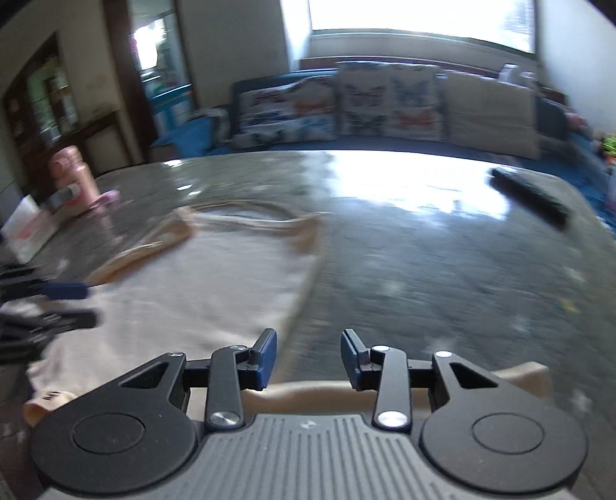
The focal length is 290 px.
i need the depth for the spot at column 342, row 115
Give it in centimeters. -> 148.9 cm.
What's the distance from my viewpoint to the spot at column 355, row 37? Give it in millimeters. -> 1771 mm.
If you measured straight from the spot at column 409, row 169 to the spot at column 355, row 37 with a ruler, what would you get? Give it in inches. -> 87.1 in.
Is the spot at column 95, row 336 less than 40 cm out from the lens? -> Yes.
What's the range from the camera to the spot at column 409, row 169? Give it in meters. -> 0.412 m.
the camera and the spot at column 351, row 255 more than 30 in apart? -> No.
